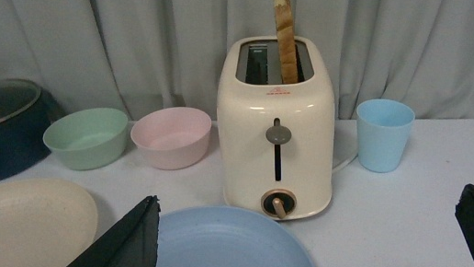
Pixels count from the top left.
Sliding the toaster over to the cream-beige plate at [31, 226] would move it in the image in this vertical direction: down.
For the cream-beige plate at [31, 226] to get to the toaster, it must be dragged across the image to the right.
